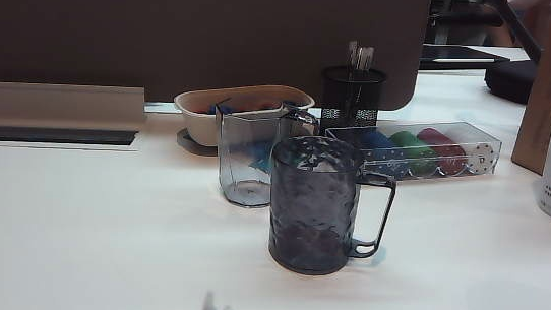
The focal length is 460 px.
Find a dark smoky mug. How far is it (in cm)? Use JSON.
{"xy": [318, 175], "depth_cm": 35.5}
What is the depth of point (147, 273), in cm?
38.4
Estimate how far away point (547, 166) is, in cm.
49.7
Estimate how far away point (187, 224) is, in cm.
45.5
